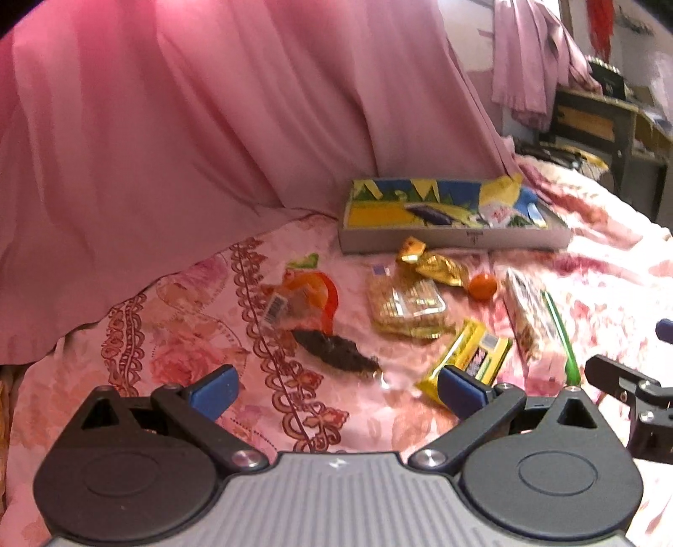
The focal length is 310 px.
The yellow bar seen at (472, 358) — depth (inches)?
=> around 10.1 inches
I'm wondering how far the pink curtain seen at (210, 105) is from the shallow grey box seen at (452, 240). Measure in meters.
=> around 0.422 meters
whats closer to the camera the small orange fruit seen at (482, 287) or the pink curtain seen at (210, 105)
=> the small orange fruit
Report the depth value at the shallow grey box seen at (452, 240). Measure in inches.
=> around 15.4 inches
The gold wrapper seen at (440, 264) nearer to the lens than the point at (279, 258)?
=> yes
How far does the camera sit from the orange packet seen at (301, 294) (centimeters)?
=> around 30.4 centimeters
